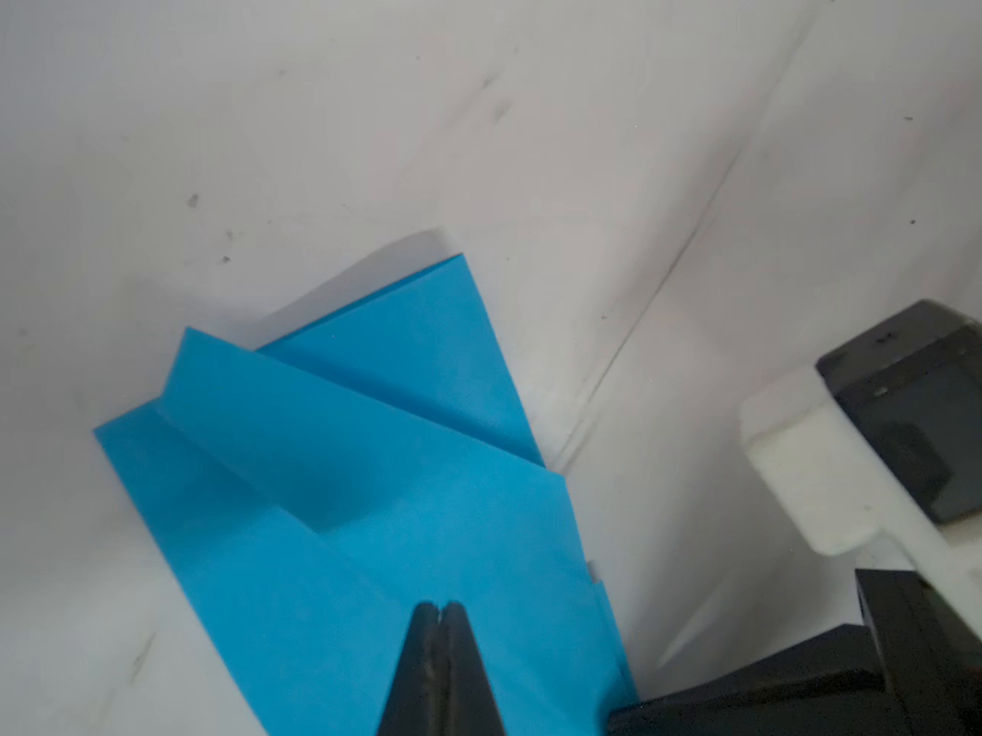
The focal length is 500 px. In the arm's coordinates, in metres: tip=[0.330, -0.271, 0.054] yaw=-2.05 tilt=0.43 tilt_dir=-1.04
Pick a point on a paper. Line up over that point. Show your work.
Paper: at (350, 504)
Where the gripper would land: (397, 538)
Offset right in the image ≈ -0.012 m
Offset up in the image ≈ 0.011 m
Image right, in the arm's axes = (cos(yaw), sin(yaw)) = (cos(-2.05), sin(-2.05)) = (-0.461, -0.887)
Image up, in the arm's axes = (-sin(yaw), cos(yaw)) = (0.887, -0.461)
Move = offset right × image right + offset up × image up = -0.012 × (-0.461, -0.887) + 0.011 × (0.887, -0.461) = (0.015, 0.006) m
New position = tip + move = (0.330, -0.271) + (0.015, 0.006) = (0.345, -0.265) m
Distance to move = √(0.015² + 0.006²) = 0.016 m
Lined up already (within 0.02 m)? 0.016 < 0.02, so yes
